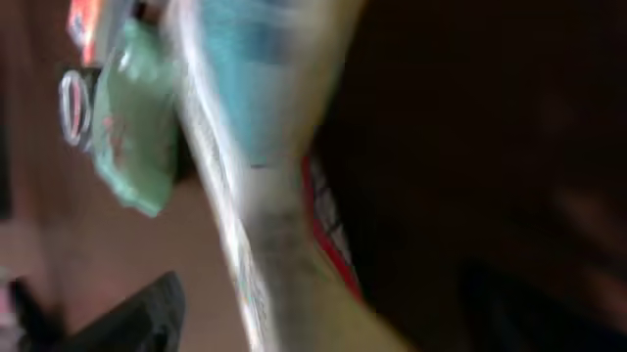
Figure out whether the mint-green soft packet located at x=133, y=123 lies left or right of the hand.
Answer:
Left
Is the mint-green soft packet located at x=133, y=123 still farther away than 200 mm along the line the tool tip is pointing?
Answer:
No
